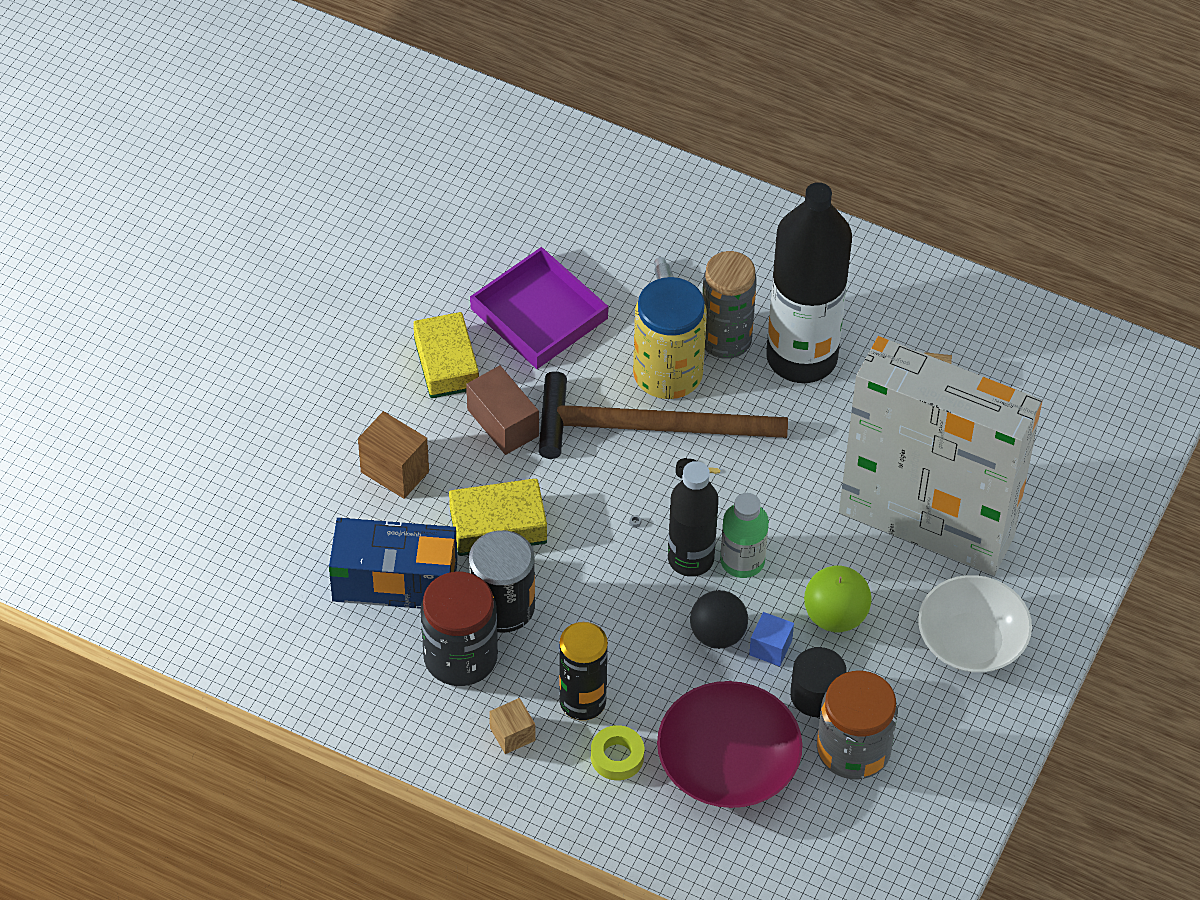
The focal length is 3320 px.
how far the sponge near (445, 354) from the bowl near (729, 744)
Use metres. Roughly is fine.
0.6
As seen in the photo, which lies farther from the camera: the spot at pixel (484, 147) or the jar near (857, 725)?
spot at pixel (484, 147)
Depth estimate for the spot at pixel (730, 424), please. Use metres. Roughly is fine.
4.0
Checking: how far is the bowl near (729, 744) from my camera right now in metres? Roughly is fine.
3.7
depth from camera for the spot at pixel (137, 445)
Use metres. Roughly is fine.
4.0
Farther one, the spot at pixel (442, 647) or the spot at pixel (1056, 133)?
spot at pixel (1056, 133)
